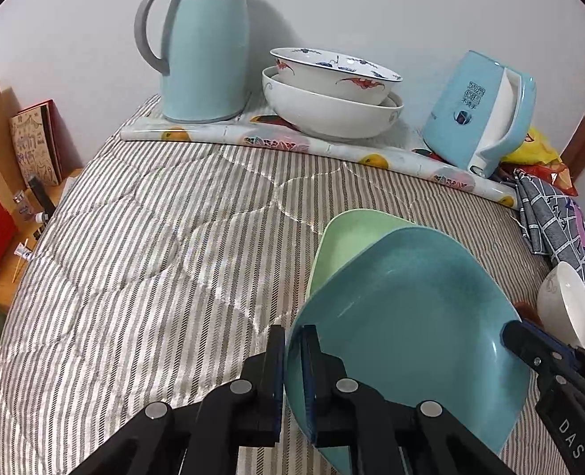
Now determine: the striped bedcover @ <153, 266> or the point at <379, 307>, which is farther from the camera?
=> striped bedcover @ <153, 266>
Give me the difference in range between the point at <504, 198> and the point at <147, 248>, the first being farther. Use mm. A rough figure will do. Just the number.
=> 121
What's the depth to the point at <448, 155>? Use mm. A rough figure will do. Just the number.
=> 366
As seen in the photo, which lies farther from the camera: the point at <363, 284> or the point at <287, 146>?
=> point at <287, 146>
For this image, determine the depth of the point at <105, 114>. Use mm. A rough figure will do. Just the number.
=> 429
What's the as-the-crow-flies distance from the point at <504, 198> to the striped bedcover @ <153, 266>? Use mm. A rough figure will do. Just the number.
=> 475
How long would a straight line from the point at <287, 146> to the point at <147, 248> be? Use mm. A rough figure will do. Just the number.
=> 192
